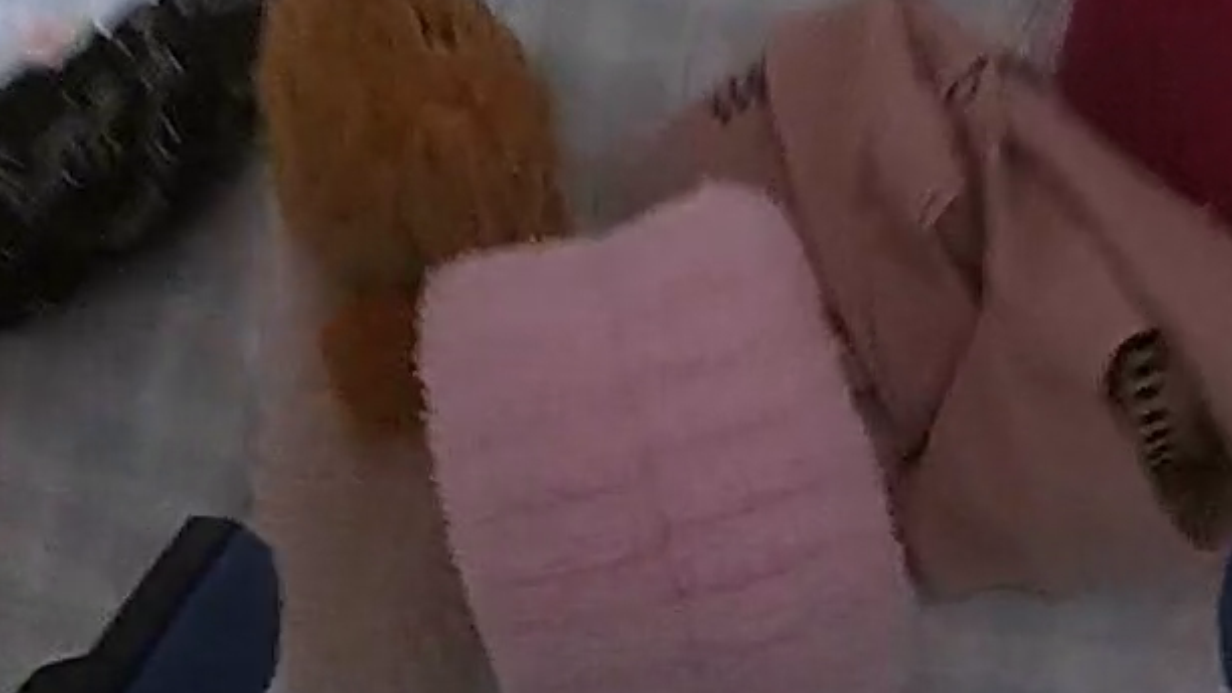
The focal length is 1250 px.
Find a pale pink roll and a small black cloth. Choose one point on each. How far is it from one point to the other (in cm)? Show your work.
Pale pink roll: at (677, 555), depth ≈ 12.4 cm
Small black cloth: at (39, 182), depth ≈ 17.8 cm
Difference across the image ≈ 11.3 cm
Depth difference = 17.8 - 12.4 = 5.4 cm
Straight-line distance = √(difference across the image² + depth difference²) = √(11.3² + 5.4²) = 12.5 cm
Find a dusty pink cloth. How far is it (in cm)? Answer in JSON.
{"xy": [1092, 391], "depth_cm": 14.6}
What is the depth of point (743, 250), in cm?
13.7
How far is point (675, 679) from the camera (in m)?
0.126
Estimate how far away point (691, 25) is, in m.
0.207
